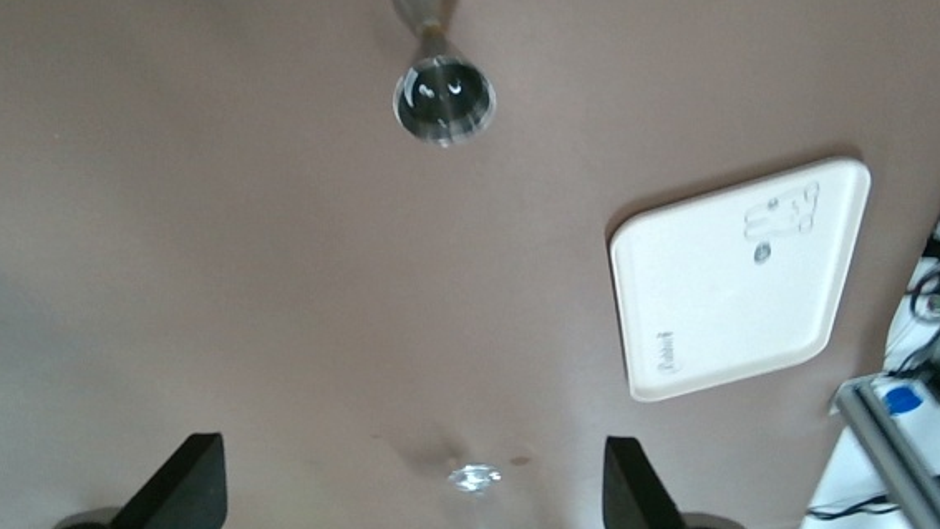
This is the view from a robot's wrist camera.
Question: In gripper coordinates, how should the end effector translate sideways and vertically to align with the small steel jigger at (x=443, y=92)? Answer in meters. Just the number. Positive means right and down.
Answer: 0.005, -0.116

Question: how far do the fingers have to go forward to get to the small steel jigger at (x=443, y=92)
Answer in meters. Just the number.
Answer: 0.156

